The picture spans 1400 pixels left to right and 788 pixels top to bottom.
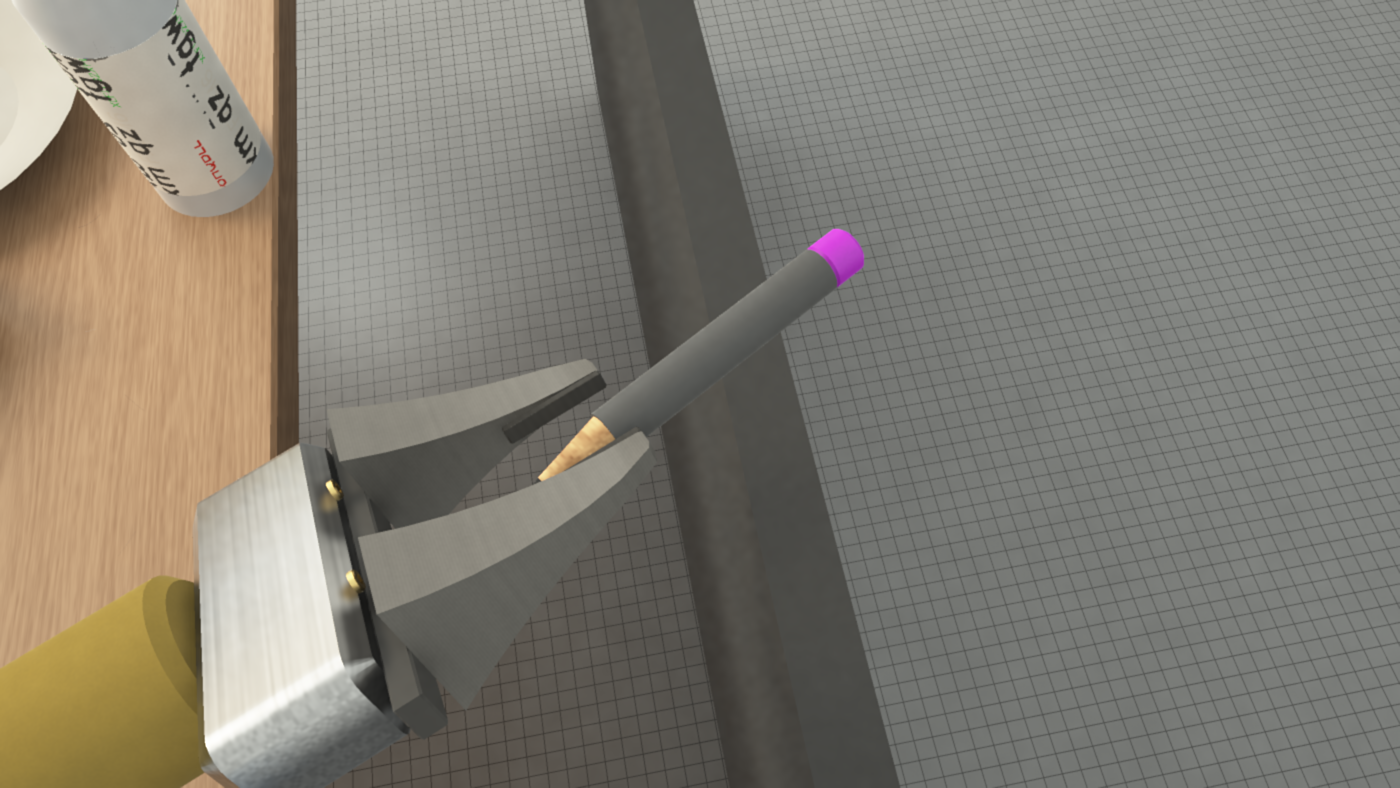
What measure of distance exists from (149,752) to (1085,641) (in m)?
0.910

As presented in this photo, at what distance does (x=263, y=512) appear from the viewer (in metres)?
0.232

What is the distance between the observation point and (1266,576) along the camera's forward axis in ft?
3.247

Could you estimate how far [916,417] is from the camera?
1076 millimetres

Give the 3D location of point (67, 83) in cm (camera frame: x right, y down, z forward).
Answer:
(-29.1, -14.3, 47.2)

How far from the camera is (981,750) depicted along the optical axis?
92.1cm

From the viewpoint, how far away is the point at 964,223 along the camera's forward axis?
46.87 inches

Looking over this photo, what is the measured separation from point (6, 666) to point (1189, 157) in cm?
129.7

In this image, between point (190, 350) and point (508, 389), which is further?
point (190, 350)

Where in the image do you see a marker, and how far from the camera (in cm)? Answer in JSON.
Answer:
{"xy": [718, 347], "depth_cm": 23.1}

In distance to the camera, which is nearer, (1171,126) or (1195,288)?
(1195,288)

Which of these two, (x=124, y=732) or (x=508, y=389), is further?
(x=508, y=389)

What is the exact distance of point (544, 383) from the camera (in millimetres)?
247

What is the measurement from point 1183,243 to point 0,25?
1.118 meters

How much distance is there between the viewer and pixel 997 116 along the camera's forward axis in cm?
126.5

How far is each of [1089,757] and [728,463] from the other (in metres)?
0.745

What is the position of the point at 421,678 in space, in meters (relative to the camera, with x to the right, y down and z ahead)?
(-0.052, 0.053, 0.190)

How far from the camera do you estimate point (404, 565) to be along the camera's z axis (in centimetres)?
19.8
